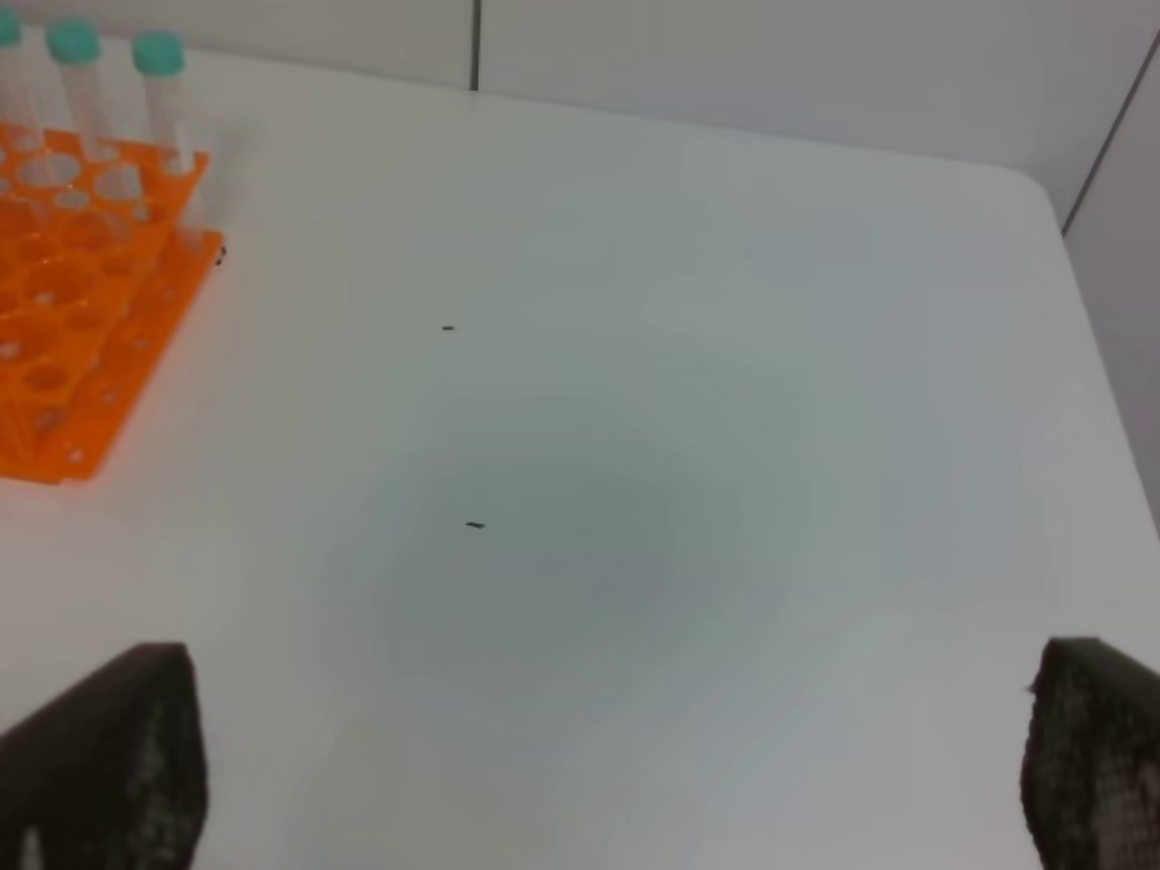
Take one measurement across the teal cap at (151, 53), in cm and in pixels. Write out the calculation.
Physical size ≈ 2.1 cm
Endpoints: (133, 53), (183, 53)
Size in the image = 183 − 133 = 50 px
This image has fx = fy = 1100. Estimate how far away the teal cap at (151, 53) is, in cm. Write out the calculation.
Distance = focal length × physical size / size in the image = 1100 × 2.1 / 50 = 46.2 cm
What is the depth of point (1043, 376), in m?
0.591
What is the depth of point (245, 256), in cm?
58.2
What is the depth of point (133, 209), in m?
0.512
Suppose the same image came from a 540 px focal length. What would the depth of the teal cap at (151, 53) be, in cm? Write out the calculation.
Distance = focal length × physical size / size in the image = 540 × 2.1 / 50 = 22.7 cm
